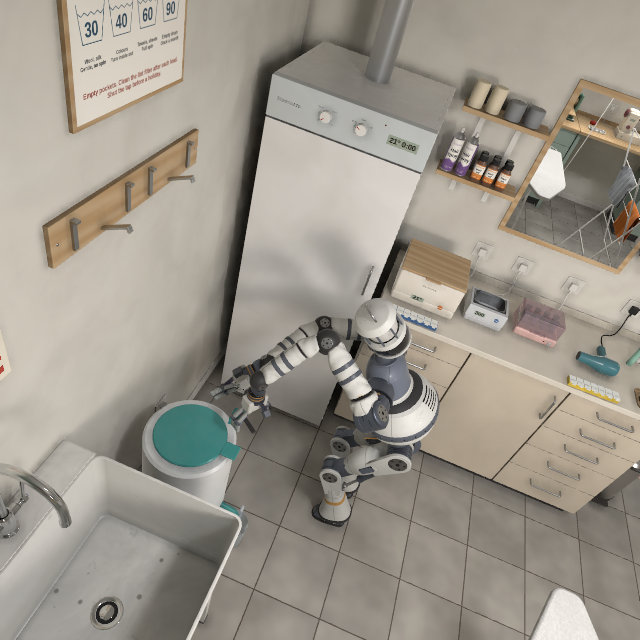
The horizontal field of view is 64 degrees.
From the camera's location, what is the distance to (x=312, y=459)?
267.8 centimetres

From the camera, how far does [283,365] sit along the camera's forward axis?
1.706 metres

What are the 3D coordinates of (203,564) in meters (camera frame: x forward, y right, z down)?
(1.658, -0.379, 0.796)

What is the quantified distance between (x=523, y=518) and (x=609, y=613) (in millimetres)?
539

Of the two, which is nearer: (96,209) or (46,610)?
(96,209)

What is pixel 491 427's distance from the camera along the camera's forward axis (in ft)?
8.211

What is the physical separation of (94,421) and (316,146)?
3.997ft

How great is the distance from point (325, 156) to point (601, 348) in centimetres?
159.2

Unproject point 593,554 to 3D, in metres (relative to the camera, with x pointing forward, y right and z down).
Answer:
(2.666, 1.432, 1.228)

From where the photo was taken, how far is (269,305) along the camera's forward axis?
2.359m

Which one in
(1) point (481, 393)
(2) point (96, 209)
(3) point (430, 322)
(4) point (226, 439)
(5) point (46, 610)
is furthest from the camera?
(1) point (481, 393)

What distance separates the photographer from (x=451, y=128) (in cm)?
224.2

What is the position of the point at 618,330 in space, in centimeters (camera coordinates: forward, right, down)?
(254.7, 149.3, 5.3)

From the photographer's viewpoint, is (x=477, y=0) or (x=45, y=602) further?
(x=477, y=0)

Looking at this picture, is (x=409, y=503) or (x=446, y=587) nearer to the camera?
(x=446, y=587)

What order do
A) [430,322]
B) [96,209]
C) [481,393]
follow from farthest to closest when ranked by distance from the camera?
[481,393]
[430,322]
[96,209]

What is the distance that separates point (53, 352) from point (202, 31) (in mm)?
944

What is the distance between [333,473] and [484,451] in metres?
0.915

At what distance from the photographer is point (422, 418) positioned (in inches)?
72.46

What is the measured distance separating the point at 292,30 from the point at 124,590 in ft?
6.916

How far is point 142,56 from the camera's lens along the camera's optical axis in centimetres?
115.4

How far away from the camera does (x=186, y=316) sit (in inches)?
85.30

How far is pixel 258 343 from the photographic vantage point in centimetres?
253.4
